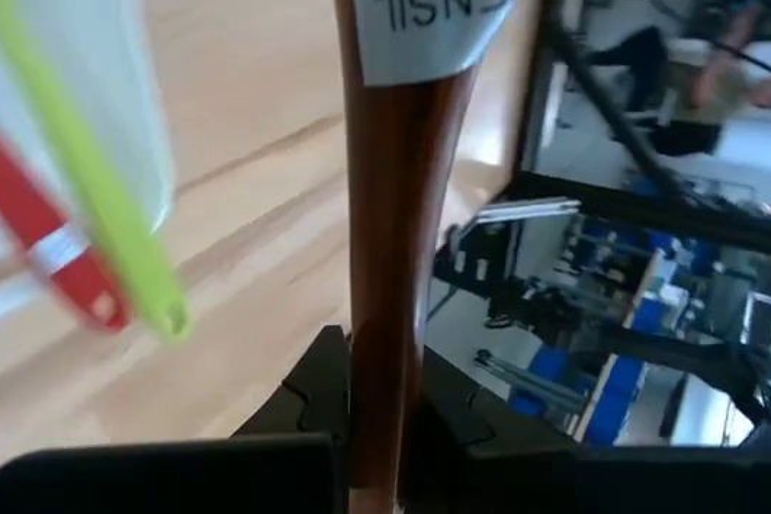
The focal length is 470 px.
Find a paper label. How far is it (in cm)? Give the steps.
Location: (60, 249)
Endpoints: (37, 263), (81, 233)
Apparent size = sqrt((81 - 37)**2 + (263 - 233)**2) = 53 px
Actual size ~ 1.5 cm
Depth = focal length * actual size / apparent size = 470 * 1.5 / 53 = 13.3 cm
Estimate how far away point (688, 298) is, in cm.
429.3
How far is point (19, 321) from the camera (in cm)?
22.2
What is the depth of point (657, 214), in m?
0.625
